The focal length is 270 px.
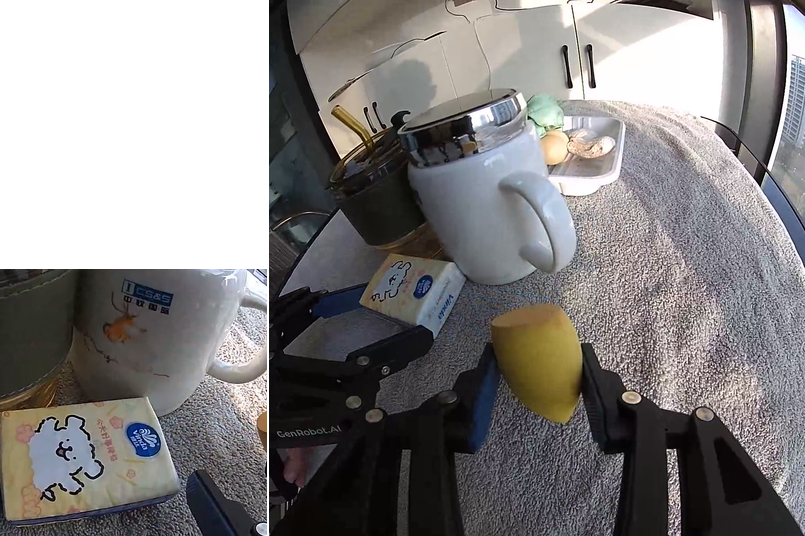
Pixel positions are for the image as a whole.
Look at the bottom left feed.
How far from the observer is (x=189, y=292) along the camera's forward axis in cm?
9.8

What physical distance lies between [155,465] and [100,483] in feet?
0.081

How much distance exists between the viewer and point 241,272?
0.108m

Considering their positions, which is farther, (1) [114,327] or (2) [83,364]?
(2) [83,364]

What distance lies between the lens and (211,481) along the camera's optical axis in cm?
10.4

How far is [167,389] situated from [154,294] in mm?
55

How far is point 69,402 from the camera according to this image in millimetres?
157

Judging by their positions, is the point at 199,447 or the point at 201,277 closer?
the point at 201,277

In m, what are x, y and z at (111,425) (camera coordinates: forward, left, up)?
(0.122, 0.010, -0.010)

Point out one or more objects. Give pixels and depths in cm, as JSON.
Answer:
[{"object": "tissue pack", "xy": [84, 461], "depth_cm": 11.0}]

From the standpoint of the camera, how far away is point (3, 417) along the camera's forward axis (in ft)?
0.374

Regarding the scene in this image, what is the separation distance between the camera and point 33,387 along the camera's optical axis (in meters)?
0.111

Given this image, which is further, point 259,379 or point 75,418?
point 259,379

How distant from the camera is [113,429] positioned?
0.122m

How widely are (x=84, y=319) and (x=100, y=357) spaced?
0.067 ft

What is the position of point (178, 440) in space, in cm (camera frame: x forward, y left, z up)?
(15.9, -2.7, -2.2)

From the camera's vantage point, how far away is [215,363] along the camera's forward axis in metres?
0.164

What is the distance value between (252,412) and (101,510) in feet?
0.452
